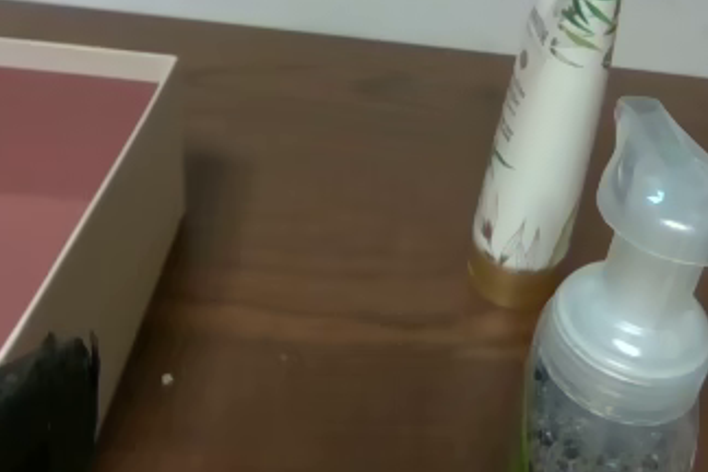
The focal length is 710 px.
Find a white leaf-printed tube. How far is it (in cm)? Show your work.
Position in the image: (545, 134)
Edge pixels: (513, 69), (604, 91)
Size in the image = √((604 - 513)² + (91 - 69)²) = 94 px
Physical size ≈ 4.0 cm
Distance from the camera = focal length × physical size / size in the image = 710 × 4.0 / 94 = 30.2 cm
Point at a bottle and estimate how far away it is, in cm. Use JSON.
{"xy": [621, 339], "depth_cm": 16.6}
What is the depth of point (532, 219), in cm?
32.6
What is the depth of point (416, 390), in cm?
30.2
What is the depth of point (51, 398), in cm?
8.5
